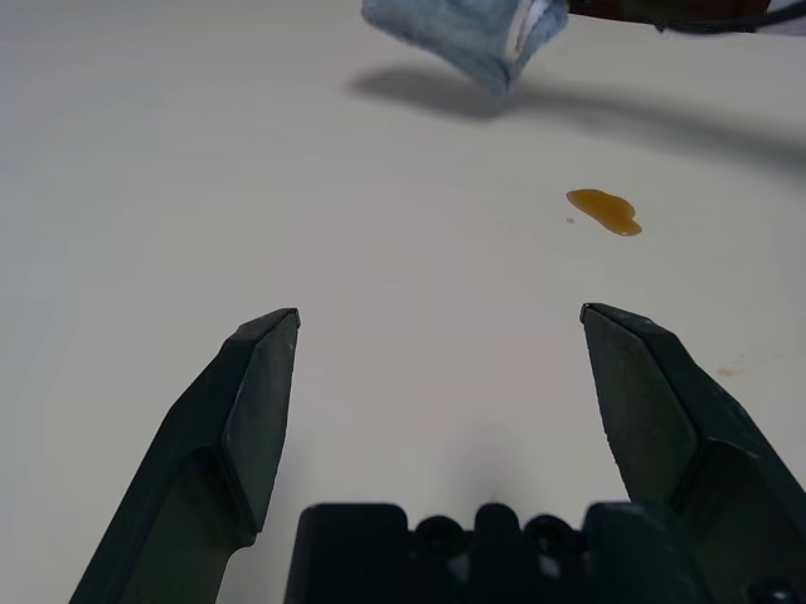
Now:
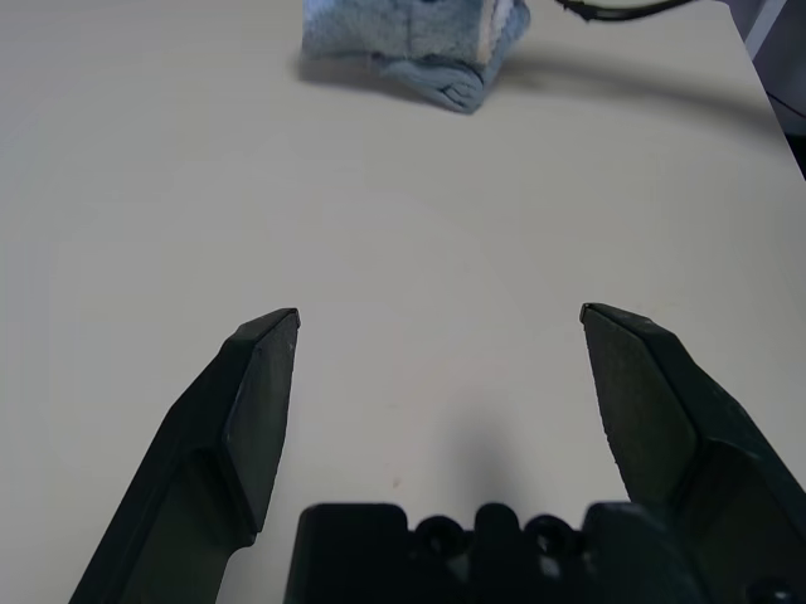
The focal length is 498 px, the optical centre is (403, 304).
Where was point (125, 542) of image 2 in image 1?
on the gripper
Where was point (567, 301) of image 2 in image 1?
hidden
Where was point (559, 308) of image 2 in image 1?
hidden
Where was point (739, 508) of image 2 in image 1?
on the gripper
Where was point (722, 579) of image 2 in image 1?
on the gripper
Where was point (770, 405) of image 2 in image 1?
out of view
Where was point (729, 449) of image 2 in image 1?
on the gripper
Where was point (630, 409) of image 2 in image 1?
on the gripper
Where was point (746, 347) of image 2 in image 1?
out of view
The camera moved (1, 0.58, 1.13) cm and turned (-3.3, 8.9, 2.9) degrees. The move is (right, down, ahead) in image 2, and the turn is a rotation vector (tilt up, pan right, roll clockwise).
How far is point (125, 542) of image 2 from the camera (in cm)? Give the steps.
Same point in image 1: it moves with the camera, so can't triangulate
Depth by eye ≈ 6.3 cm
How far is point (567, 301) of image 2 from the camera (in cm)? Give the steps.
Same point in image 1: hidden, so can't triangulate
Depth by eye ≈ 22.5 cm
